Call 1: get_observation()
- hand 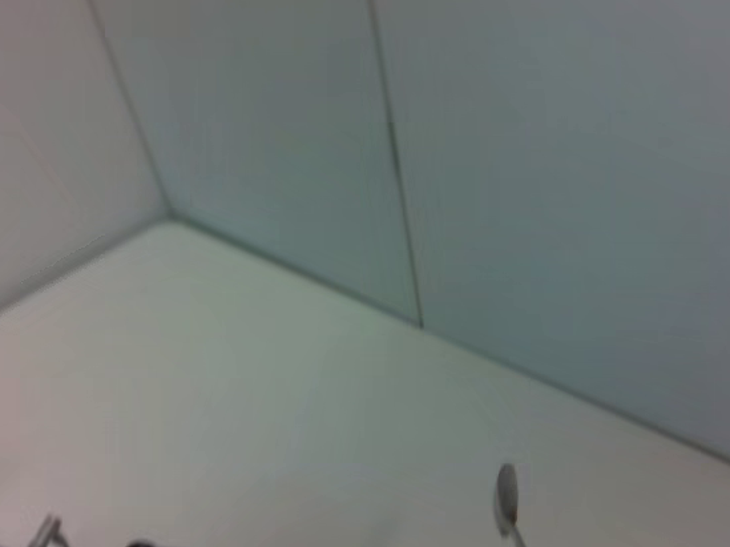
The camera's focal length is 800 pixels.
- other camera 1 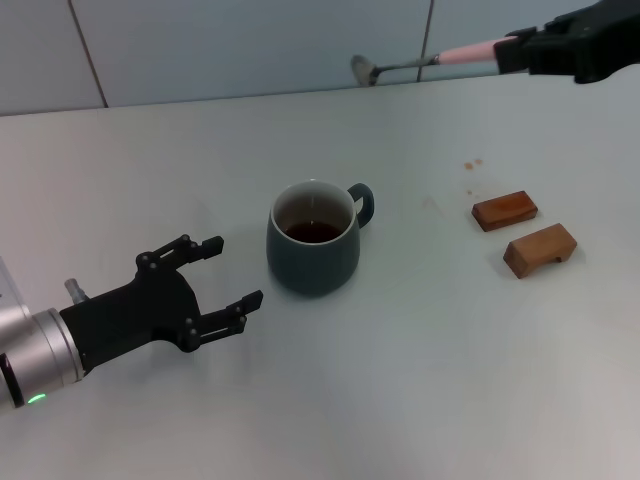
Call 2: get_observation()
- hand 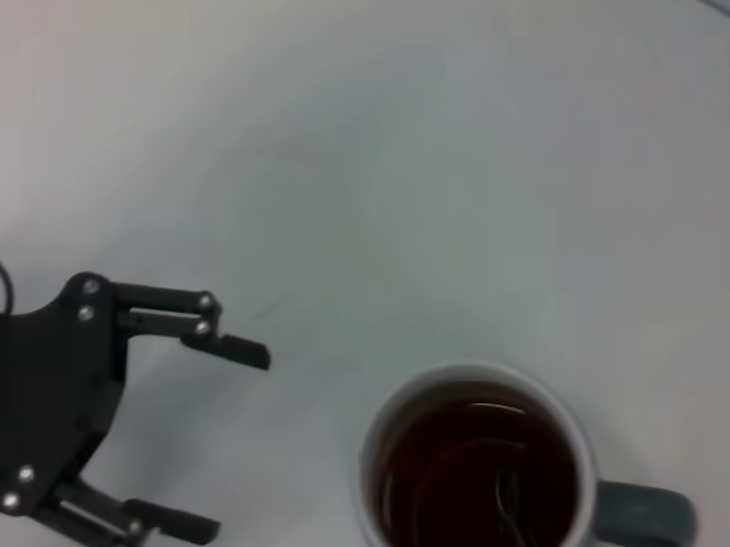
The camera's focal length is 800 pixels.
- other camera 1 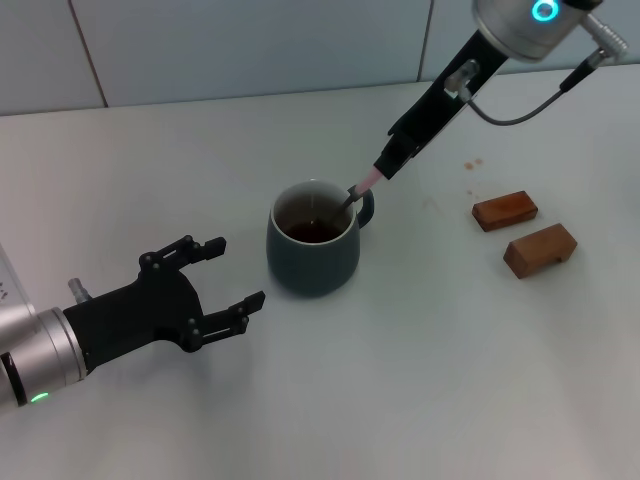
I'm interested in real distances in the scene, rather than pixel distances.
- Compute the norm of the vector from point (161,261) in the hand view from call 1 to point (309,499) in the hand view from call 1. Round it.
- 40 centimetres
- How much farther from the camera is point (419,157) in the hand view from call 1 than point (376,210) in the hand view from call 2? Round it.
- 18 centimetres
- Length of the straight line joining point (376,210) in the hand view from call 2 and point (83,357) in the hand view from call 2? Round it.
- 18 centimetres
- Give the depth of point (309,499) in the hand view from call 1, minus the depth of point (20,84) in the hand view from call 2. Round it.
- 10 centimetres
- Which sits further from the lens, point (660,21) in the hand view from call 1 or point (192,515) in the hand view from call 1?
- point (192,515) in the hand view from call 1
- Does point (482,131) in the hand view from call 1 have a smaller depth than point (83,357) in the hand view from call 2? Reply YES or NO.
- NO
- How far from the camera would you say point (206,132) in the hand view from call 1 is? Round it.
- 78 centimetres
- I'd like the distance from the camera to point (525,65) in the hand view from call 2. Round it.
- 42 centimetres
